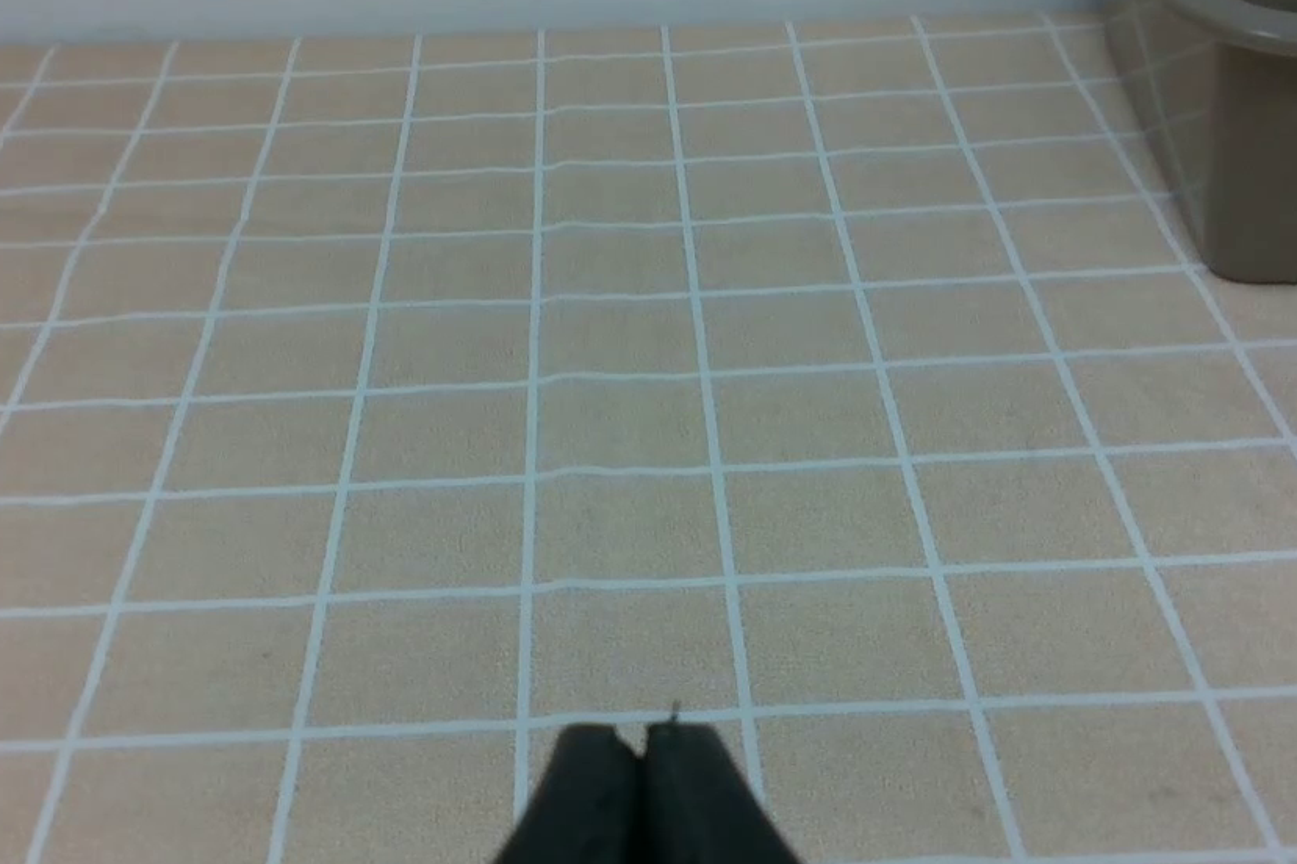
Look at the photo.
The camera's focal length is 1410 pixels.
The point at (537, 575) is 0.0 cm above the tabletop.
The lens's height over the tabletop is 23.6 cm.
